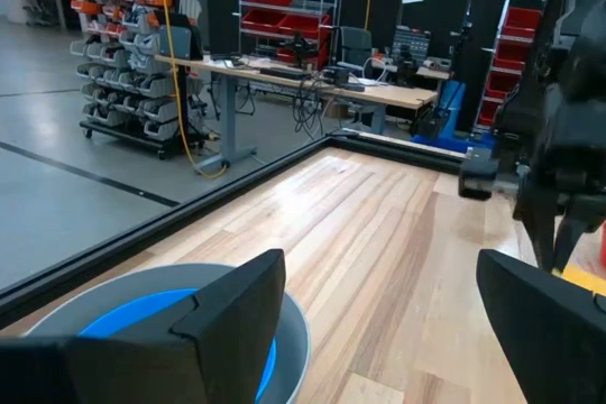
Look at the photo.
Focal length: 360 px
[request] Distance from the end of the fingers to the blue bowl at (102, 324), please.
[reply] Around 19.1 cm, I'd say.
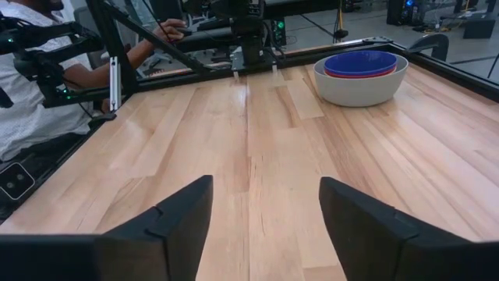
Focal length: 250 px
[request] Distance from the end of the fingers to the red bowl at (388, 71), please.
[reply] Around 40.3 cm, I'd say.
